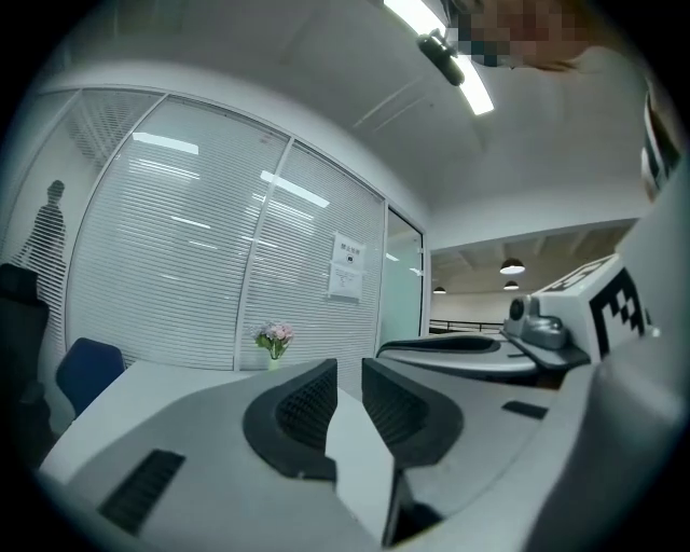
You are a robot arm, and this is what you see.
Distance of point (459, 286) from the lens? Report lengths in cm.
442.0 centimeters.
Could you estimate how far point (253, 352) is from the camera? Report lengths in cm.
79.0 centimeters.
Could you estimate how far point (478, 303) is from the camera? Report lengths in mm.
4045 millimeters.
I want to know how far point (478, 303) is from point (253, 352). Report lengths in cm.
555.8 centimeters.
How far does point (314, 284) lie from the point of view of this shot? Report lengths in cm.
106.3 centimeters.
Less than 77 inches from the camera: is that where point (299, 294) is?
Yes.
